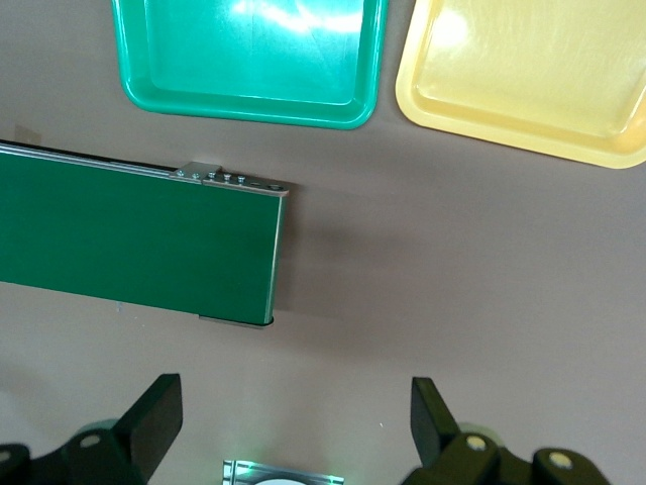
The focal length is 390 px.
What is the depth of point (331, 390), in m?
0.556
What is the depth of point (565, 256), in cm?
45.1
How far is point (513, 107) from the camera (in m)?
0.390
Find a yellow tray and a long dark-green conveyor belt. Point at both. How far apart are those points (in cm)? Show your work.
Yellow tray: at (607, 140), depth ~ 39.2 cm
Long dark-green conveyor belt: at (130, 244), depth ~ 40.3 cm
Offset in the image plane ~ 49.8 cm
Depth offset = 40.3 - 39.2 = 1.1 cm
Straight-line distance = sqrt(offset in the image plane**2 + depth offset**2) = sqrt(49.8**2 + 1.1**2) = 49.8 cm
